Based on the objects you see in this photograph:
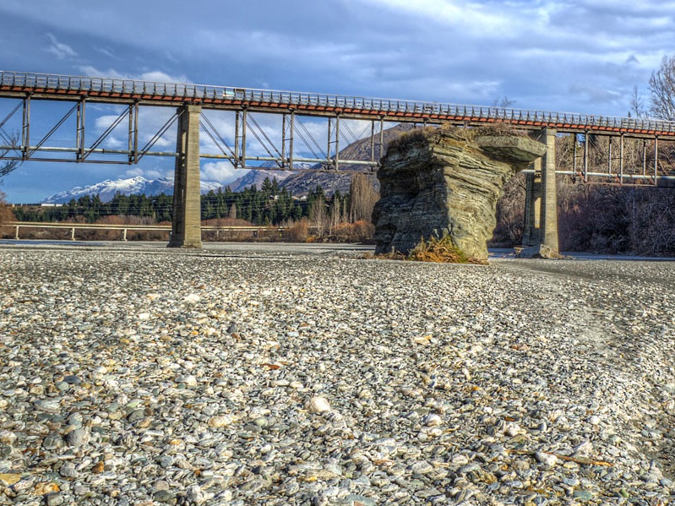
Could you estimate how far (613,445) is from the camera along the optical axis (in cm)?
649

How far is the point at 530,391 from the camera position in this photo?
7.80 m

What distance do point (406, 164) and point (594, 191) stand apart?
43.6 m

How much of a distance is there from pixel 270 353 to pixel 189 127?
3387 centimetres

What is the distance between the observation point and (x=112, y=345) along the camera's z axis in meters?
8.66

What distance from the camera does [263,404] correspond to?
23.9 ft

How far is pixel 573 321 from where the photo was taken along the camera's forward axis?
38.9 feet

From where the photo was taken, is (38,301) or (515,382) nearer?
(515,382)

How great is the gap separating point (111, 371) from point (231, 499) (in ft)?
8.96

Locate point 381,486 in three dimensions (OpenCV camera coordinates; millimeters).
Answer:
(354, 1745, 5713)

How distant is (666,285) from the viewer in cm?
1807

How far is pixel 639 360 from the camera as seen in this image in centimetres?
944

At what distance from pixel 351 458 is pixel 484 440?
4.03ft

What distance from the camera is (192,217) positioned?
133ft

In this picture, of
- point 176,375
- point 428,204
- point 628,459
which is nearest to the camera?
point 628,459

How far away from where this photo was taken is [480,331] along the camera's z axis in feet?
34.1

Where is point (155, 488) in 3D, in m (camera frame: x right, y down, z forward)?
(-1.24, 1.68, 5.74)

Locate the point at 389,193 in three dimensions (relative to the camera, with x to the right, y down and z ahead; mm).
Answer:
(1819, -1973, 24983)

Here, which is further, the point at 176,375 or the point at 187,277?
the point at 187,277

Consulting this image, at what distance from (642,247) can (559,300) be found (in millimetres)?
44982

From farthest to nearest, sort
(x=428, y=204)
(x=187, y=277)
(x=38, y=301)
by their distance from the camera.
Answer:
(x=428, y=204)
(x=187, y=277)
(x=38, y=301)

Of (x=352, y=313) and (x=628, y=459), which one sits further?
(x=352, y=313)

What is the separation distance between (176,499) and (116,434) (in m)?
1.17
